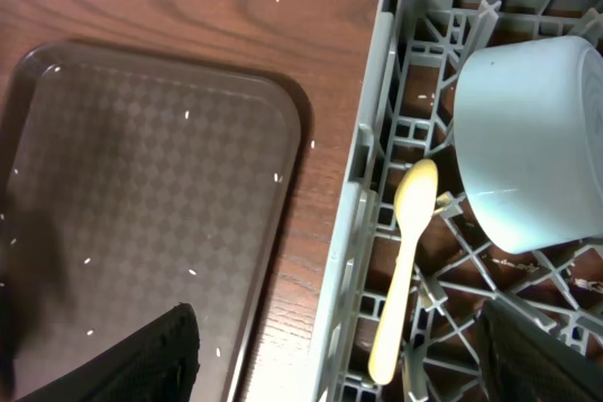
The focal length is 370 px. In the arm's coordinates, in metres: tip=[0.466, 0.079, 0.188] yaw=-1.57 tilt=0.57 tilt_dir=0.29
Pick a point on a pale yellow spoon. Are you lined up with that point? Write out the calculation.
Pale yellow spoon: at (414, 201)
Spot straight below the gripper: (376, 274)
Offset right in the picture: about 0.029 m
Offset up in the picture: about 0.052 m
Picture right, in the arm's axes = (cos(yaw), sin(yaw)) = (cos(-1.57), sin(-1.57)) = (0.001, -1.000)
Picture up, in the arm's axes = (-sin(yaw), cos(yaw)) = (1.000, 0.001)
Move = offset right * picture right + offset up * picture up = 0.029 * (0.001, -1.000) + 0.052 * (1.000, 0.001) = (0.052, -0.029) m
Target = tip + move = (0.466, 0.079) + (0.052, -0.029) = (0.518, 0.050) m
Distance to move = sqrt(0.052^2 + (-0.029)^2) = 0.060 m
Lined up (within 0.02 m)? 0.060 >= 0.02, so no
